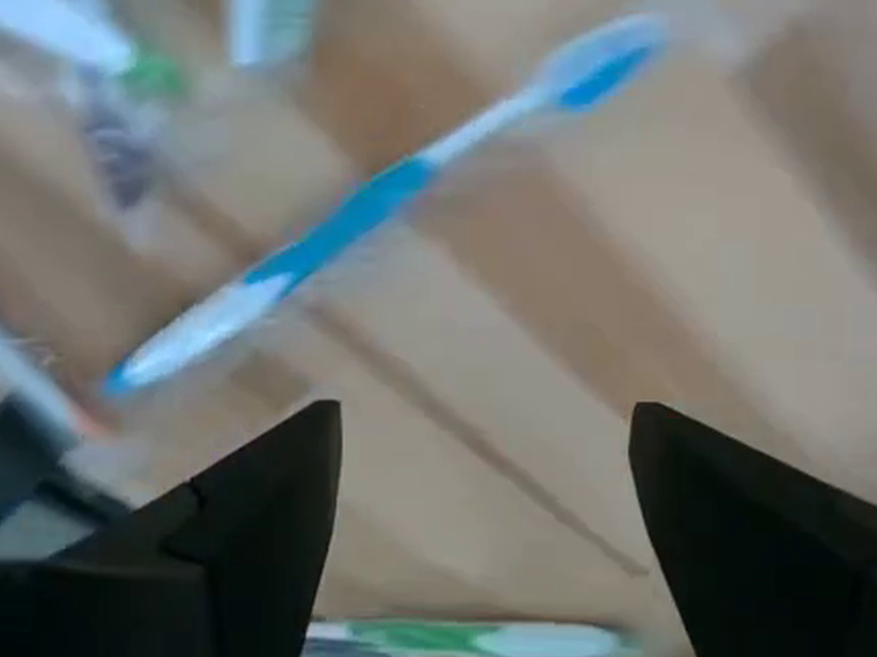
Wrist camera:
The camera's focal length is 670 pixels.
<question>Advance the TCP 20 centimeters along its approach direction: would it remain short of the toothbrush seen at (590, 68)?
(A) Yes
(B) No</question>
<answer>(B) No</answer>
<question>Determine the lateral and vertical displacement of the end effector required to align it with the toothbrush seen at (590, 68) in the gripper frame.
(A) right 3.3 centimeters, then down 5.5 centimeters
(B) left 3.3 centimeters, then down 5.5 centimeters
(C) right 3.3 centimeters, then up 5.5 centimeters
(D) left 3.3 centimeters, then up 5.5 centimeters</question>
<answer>(C) right 3.3 centimeters, then up 5.5 centimeters</answer>
